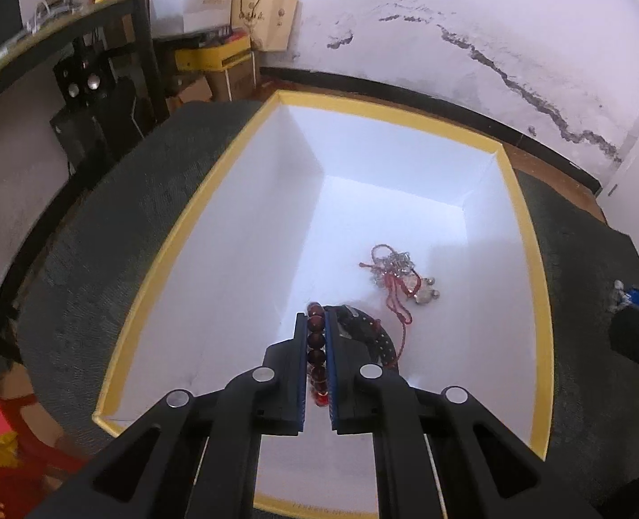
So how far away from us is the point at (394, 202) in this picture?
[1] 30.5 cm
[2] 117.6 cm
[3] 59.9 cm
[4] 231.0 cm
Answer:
[1] 30.5 cm
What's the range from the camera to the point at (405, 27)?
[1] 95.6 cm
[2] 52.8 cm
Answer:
[1] 95.6 cm
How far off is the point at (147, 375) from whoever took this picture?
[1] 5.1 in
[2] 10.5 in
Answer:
[1] 5.1 in
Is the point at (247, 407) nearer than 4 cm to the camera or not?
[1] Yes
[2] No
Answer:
[2] No
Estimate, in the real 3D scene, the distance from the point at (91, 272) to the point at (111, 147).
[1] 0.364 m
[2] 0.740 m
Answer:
[2] 0.740 m
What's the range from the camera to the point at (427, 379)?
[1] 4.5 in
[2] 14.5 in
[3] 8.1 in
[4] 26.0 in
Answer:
[3] 8.1 in
